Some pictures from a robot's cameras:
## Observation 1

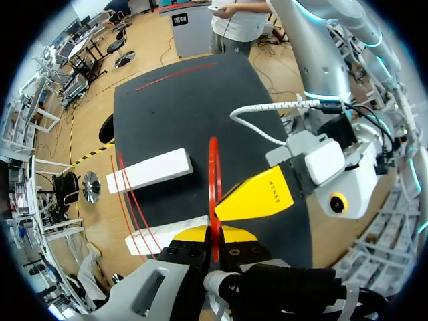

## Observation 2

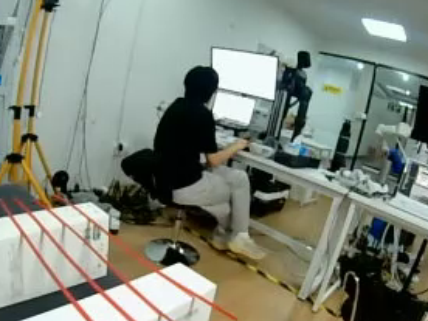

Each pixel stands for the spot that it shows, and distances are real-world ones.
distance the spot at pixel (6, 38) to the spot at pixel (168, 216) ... 192 cm
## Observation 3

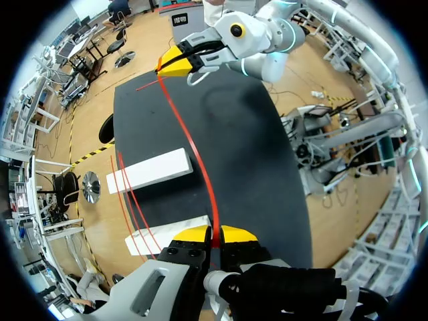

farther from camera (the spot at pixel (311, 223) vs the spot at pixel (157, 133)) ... The spot at pixel (311, 223)
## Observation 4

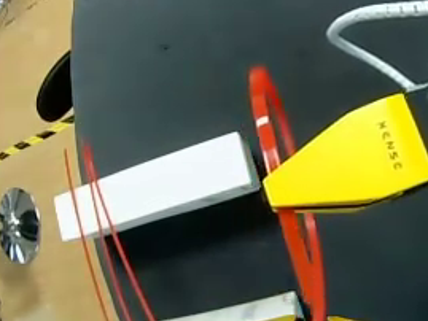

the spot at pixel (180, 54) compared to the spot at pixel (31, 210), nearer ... The spot at pixel (180, 54)
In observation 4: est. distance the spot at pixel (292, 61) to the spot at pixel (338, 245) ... 29 cm
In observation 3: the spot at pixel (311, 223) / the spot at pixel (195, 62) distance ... 174 cm
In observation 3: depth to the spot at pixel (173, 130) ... 50 cm
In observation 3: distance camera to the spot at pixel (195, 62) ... 17 cm
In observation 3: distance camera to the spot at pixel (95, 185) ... 118 cm
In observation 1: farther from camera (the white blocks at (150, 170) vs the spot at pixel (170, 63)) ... The spot at pixel (170, 63)
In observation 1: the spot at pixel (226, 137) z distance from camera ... 50 cm
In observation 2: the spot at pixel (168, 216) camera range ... 273 cm
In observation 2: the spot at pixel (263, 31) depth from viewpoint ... 442 cm
